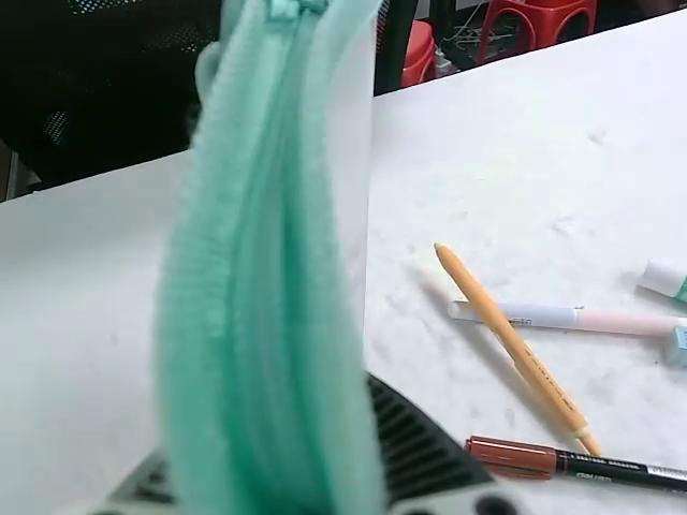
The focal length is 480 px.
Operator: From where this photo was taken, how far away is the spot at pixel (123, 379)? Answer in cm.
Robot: Approx. 28.2 centimetres.
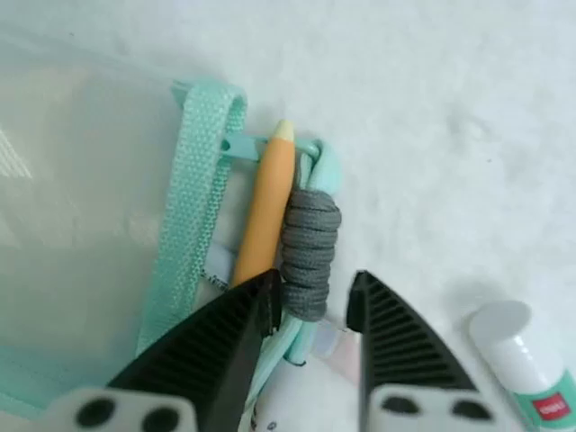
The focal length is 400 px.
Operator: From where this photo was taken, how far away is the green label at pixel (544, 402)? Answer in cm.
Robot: Approx. 13.6 centimetres.
